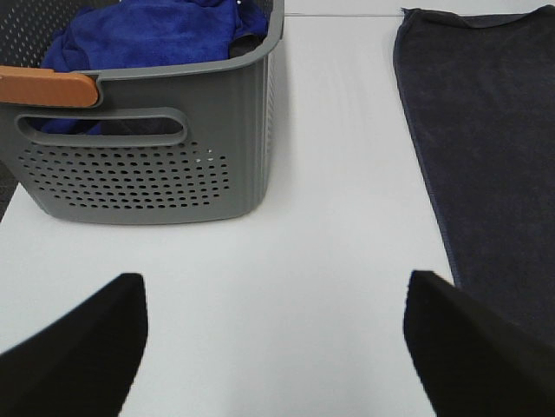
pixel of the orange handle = <48, 87>
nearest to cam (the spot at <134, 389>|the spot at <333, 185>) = the spot at <134, 389>
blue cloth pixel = <148, 36>
